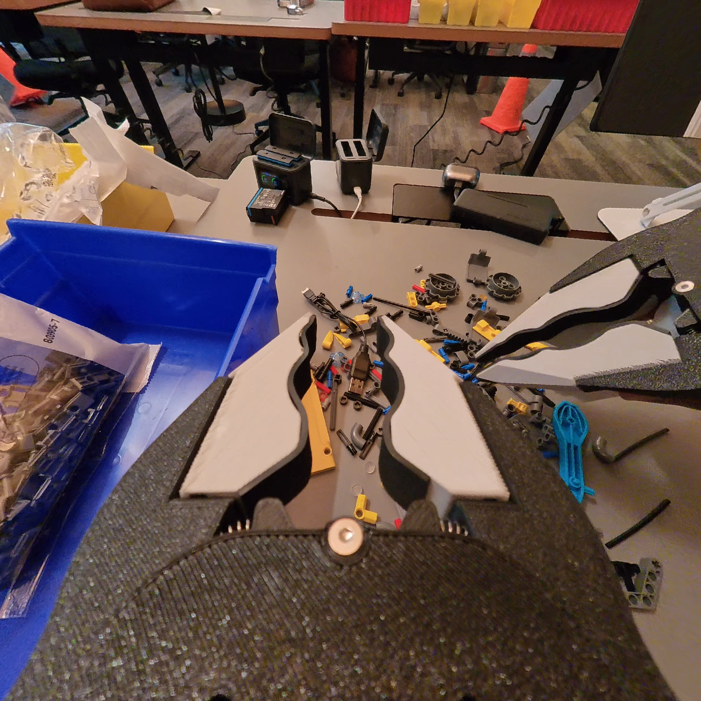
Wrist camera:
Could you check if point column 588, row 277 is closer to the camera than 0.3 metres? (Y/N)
Y
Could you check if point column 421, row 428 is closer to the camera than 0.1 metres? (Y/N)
Y
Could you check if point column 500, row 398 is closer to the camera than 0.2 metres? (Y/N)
N
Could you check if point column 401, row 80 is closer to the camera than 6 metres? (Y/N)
Y
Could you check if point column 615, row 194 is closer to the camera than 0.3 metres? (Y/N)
N
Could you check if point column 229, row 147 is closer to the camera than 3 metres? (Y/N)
Y
